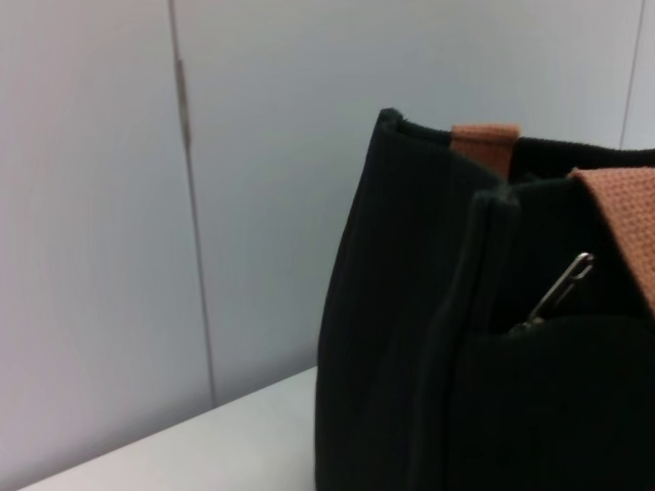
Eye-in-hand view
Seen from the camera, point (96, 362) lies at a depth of 378 millimeters.
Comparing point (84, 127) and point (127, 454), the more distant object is point (127, 454).
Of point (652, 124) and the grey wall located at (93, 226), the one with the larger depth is point (652, 124).
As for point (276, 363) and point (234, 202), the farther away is point (276, 363).
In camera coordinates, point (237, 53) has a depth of 352 millimeters.
